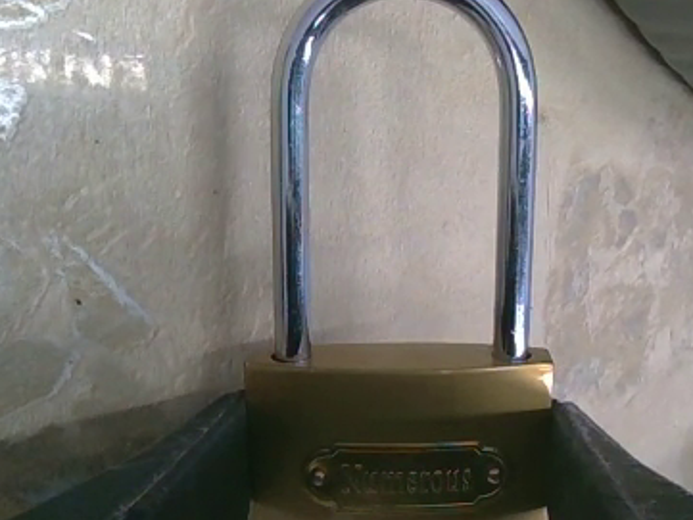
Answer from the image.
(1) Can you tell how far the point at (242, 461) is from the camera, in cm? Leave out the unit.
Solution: 14.2
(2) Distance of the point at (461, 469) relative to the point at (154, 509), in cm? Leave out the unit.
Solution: 5.9
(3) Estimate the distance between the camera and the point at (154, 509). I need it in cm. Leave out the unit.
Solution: 9.7
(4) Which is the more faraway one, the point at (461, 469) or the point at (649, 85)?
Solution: point at (649, 85)
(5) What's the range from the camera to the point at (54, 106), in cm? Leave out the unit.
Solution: 12.4
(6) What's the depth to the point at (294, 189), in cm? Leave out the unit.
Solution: 13.3
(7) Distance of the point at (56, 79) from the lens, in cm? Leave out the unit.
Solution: 12.4
